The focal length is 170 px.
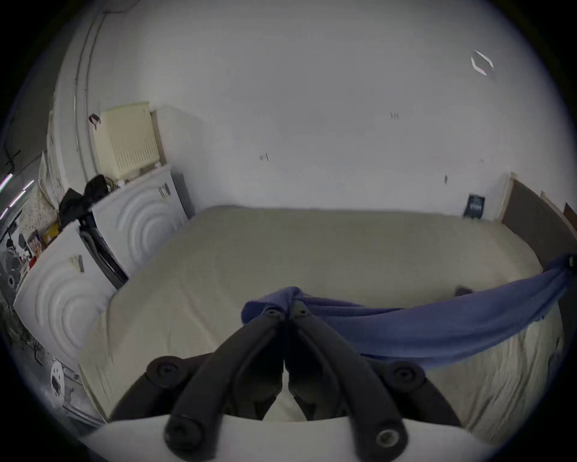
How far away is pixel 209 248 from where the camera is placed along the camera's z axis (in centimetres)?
62.8

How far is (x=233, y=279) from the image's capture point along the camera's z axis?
0.479 meters

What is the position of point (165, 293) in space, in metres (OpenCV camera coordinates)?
(-0.407, 0.204, 0.441)

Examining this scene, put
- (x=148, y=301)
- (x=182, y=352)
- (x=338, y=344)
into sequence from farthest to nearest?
(x=148, y=301) > (x=182, y=352) > (x=338, y=344)

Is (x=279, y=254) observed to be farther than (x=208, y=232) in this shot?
No

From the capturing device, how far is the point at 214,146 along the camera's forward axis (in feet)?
2.728

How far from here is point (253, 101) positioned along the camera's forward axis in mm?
659

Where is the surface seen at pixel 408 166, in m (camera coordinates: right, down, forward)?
(0.578, -0.315, 0.653)

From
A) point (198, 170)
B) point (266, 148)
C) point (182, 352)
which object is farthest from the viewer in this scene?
point (198, 170)

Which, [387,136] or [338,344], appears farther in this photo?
[387,136]

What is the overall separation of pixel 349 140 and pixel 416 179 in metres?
0.392

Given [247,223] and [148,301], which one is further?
[247,223]

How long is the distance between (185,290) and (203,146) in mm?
814

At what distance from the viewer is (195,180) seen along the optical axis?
990mm

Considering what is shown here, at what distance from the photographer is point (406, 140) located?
1.939 feet

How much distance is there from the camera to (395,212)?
723 millimetres

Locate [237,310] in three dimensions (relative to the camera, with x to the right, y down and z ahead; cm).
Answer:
(-13.0, 19.9, 38.8)

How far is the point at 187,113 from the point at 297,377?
1.193 meters

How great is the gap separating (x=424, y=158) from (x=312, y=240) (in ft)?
2.258

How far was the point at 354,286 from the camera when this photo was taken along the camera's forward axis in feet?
1.362

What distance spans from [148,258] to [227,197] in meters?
0.597

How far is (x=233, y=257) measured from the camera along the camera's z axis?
0.566 m

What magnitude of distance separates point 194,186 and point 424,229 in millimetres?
1326
